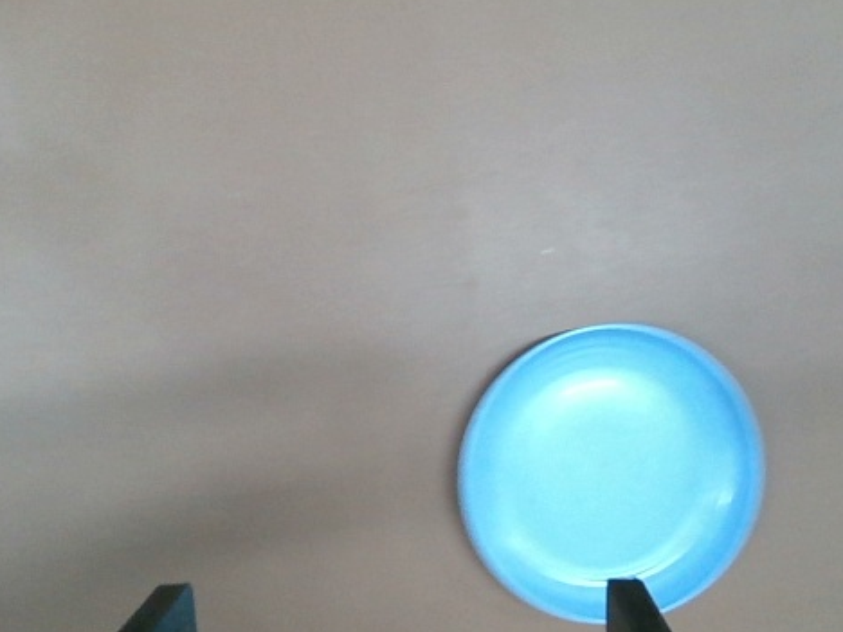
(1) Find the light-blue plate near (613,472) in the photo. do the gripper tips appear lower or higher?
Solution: In the photo, the gripper tips appear lower than the light-blue plate near (613,472).
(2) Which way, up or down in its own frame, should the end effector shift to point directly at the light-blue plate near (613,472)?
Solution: It's down in the gripper's frame.
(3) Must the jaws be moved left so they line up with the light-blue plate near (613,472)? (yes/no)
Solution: no
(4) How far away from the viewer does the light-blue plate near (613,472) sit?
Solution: Roughly 47 cm from the viewpoint.
